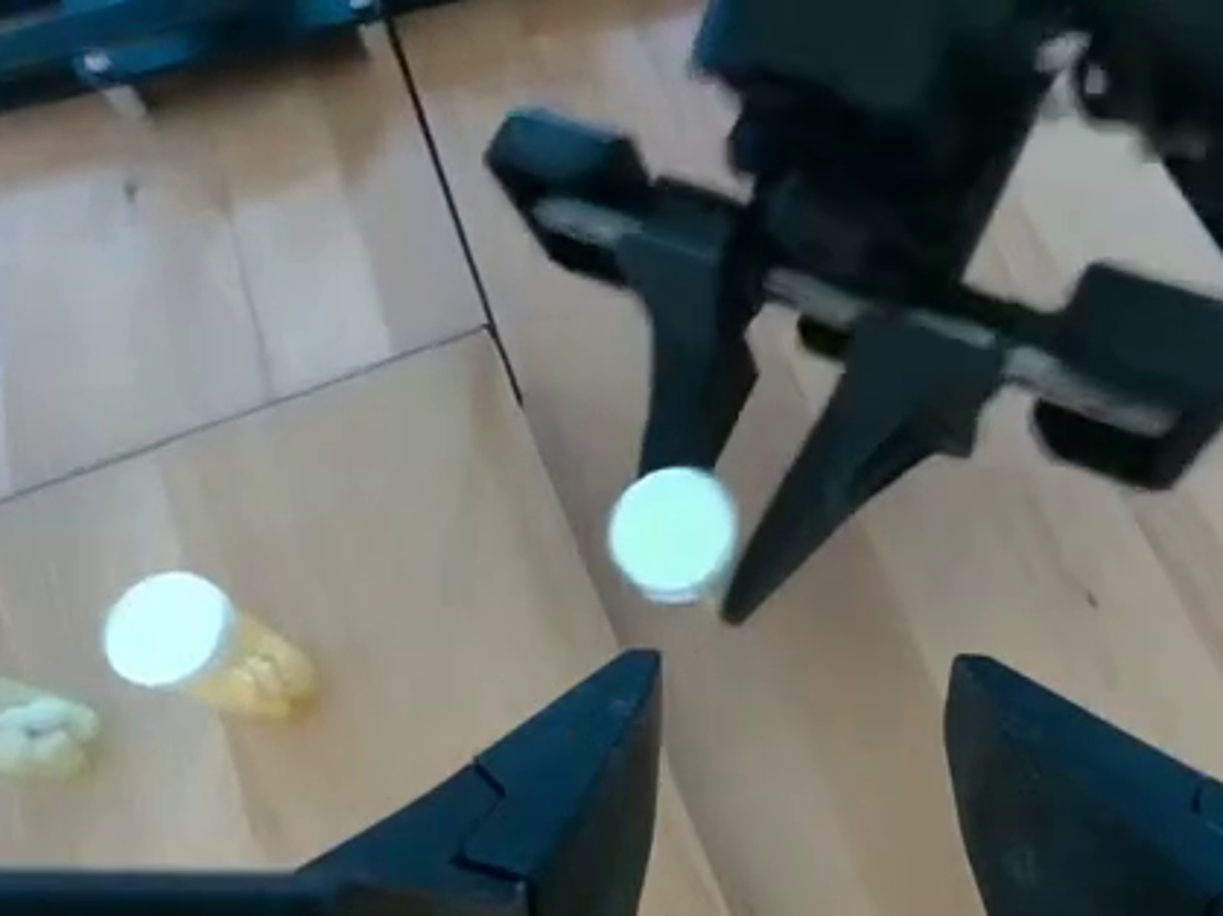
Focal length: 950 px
Q: How far does the camera sit from the white cap at column 672, row 535? Roughly is fine.
A: 20 cm
Q: With the gripper opened to 1 cm, will the white cap at column 672, row 535 fit between the fingers? Return a boolean.
A: False
